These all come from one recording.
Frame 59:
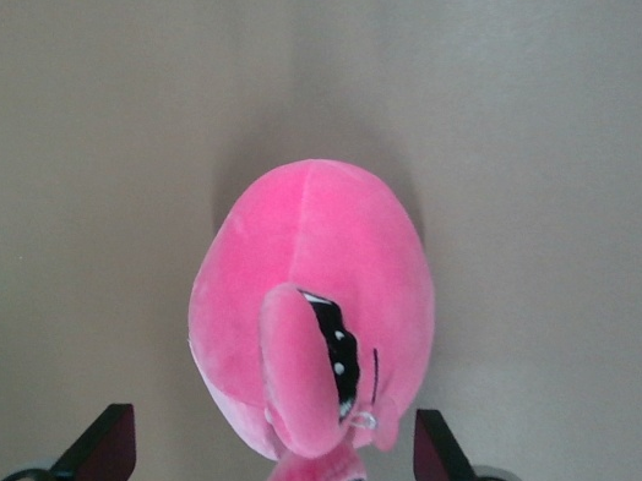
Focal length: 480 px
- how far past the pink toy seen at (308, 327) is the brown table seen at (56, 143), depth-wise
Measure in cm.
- About 21.1 cm.
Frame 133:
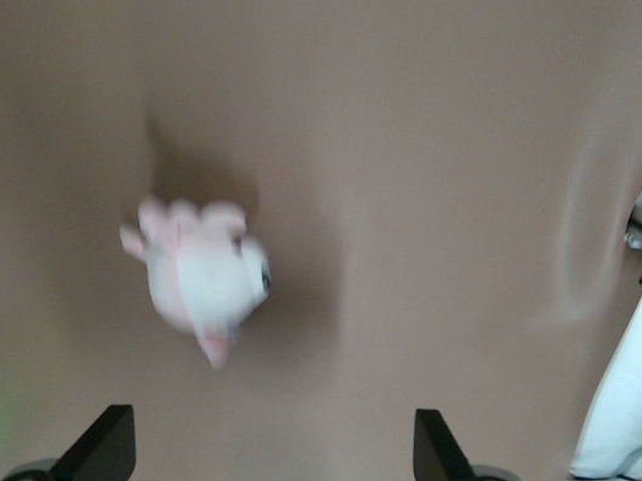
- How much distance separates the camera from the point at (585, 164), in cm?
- About 55.5 cm.
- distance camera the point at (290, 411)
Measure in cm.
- About 70.1 cm.
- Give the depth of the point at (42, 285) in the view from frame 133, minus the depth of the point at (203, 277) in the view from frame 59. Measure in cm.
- 35.9 cm.
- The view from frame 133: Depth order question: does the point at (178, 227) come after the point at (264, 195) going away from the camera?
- No.
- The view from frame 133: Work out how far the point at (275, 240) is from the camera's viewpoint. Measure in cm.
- About 58.0 cm.
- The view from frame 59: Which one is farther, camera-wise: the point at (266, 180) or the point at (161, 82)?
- The point at (161, 82).
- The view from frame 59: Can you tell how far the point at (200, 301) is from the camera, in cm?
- About 23.3 cm.
